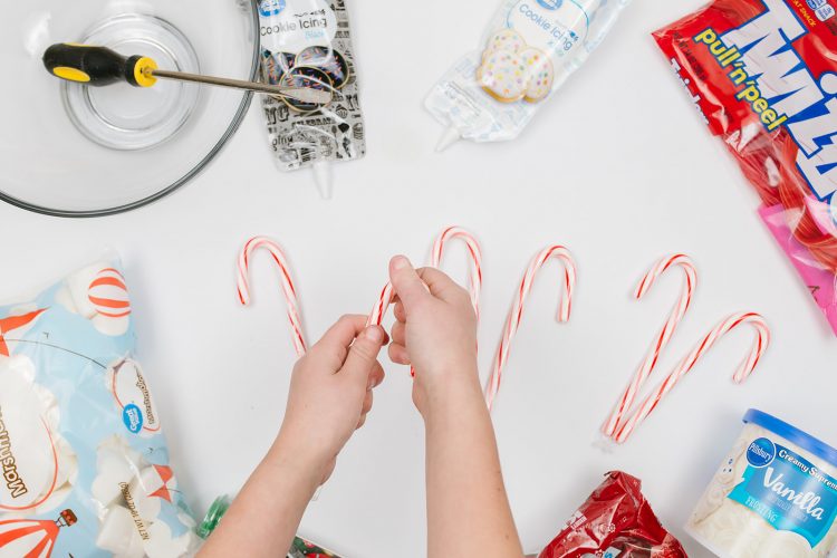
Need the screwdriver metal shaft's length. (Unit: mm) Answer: 128 millimeters
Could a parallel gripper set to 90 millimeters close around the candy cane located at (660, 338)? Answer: Yes
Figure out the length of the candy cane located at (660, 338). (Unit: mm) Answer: 143 millimeters
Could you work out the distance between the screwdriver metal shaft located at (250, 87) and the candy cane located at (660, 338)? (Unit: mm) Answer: 342 millimeters
